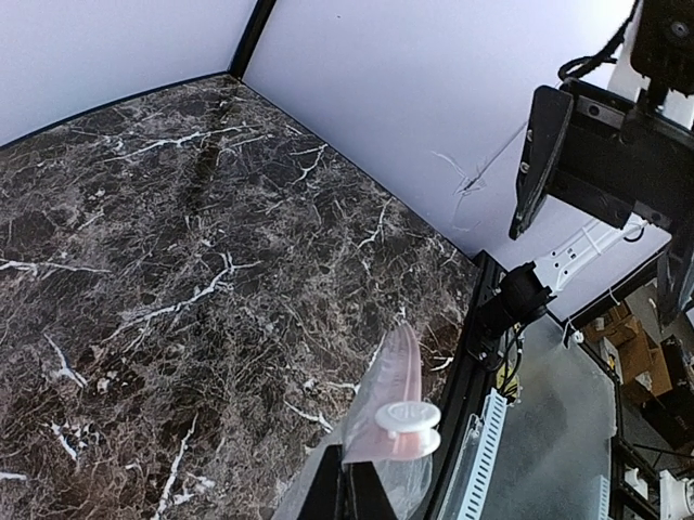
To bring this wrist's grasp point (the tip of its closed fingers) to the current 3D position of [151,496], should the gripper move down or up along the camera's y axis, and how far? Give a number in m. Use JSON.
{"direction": "down", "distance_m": 0.156}

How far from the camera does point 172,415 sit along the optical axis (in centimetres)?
31.5

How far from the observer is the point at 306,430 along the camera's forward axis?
37.2cm

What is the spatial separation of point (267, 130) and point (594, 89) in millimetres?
610

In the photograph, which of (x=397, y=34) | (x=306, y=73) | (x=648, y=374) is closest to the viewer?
(x=397, y=34)

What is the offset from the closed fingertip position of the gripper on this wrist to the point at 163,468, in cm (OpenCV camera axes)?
(-16.3, 13.6, 18.7)

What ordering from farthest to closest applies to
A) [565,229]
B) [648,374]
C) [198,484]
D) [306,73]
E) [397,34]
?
1. [648,374]
2. [306,73]
3. [565,229]
4. [397,34]
5. [198,484]

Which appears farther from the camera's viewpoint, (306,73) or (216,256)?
(306,73)

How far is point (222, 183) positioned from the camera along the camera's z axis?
0.533 metres

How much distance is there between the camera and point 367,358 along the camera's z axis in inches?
18.46

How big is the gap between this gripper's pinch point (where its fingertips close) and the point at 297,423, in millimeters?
308

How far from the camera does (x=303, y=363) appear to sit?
16.63 inches

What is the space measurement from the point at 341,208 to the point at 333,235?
71mm

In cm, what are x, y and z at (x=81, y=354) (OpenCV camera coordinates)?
(-25.3, 9.2, 30.0)

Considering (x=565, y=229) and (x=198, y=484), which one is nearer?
(x=198, y=484)

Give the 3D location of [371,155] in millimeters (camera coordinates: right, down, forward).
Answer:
(73, -232, 790)

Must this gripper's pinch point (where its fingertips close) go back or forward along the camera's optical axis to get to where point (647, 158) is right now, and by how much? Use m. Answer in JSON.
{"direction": "forward", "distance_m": 0.048}

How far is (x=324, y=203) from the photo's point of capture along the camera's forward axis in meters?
0.621

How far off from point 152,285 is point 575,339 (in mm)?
892

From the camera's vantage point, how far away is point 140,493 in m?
0.254

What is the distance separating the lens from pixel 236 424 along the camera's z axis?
342mm

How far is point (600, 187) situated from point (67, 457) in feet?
1.473

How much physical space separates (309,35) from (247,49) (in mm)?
161

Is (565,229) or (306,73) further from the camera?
(306,73)

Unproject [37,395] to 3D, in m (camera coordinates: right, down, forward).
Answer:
(-0.281, 0.125, 0.252)

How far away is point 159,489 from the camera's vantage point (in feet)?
0.872

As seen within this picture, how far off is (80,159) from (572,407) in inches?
38.35
